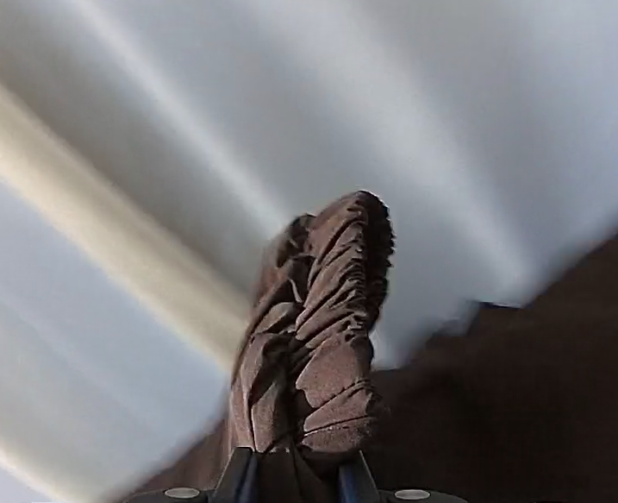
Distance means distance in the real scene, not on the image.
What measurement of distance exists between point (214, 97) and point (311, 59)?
0.059 meters

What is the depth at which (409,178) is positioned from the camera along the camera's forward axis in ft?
1.246

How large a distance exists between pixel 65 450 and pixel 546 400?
0.393 meters

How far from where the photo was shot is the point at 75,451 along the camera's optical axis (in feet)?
1.582

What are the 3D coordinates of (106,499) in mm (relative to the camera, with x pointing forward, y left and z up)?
(504, 174, -209)

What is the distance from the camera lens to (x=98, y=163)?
1.225ft

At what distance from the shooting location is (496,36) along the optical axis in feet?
1.097

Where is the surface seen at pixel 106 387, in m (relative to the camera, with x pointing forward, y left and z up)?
(0.449, 0.149, -0.098)

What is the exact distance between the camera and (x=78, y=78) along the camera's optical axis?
0.350 meters

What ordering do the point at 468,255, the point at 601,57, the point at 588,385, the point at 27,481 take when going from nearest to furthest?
the point at 588,385, the point at 601,57, the point at 468,255, the point at 27,481

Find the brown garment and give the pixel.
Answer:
[321,325]

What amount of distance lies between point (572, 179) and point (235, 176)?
0.206 metres

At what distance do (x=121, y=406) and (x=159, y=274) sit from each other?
0.137 metres

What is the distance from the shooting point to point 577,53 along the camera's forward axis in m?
0.335

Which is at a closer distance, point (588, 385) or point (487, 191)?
point (588, 385)

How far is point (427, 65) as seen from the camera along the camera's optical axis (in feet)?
1.131

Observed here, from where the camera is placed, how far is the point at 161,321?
0.415m

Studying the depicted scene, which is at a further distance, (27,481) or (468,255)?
(27,481)
